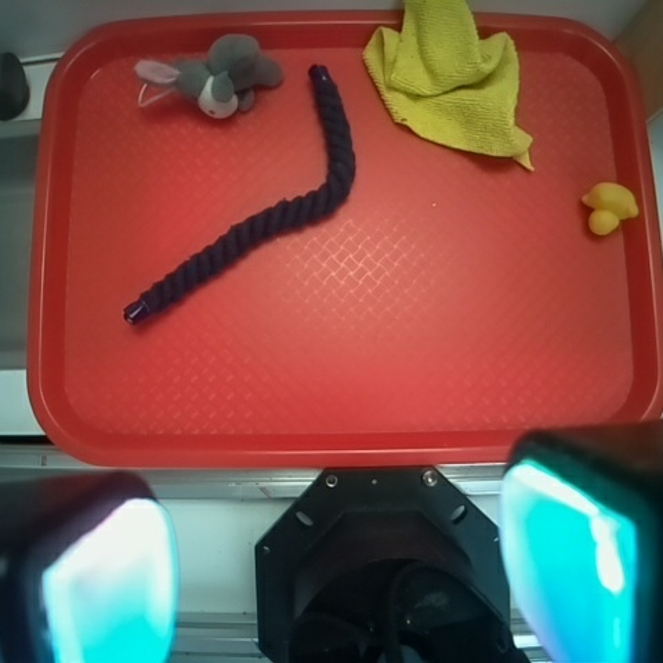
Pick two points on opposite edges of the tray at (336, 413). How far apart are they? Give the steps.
Real size ~ 40.5 cm
Opposite edges: (33, 243), (659, 236)
Size in the image = sqrt((659 - 33)**2 + (243 - 236)**2) = 626 px
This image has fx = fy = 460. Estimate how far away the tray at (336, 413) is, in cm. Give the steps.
Distance from the camera = focal length * real size / size in the image = 460 * 40.5 / 626 = 29.8 cm
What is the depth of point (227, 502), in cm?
28.5
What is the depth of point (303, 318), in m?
0.292
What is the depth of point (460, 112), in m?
0.291
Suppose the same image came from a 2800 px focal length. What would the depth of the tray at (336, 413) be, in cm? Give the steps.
Distance from the camera = focal length * real size / size in the image = 2800 * 40.5 / 626 = 181.2 cm
